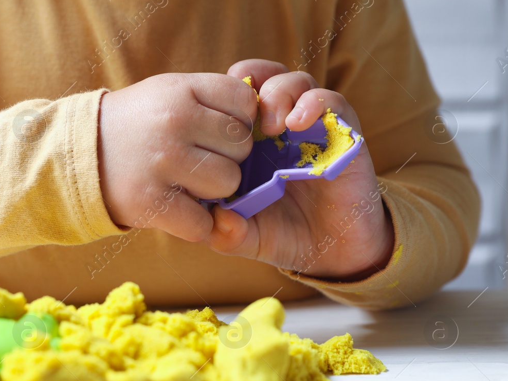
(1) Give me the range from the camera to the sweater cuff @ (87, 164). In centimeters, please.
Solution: Maybe 45.4 centimeters.
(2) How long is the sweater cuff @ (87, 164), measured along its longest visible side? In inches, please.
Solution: It comes to about 2.5 inches.
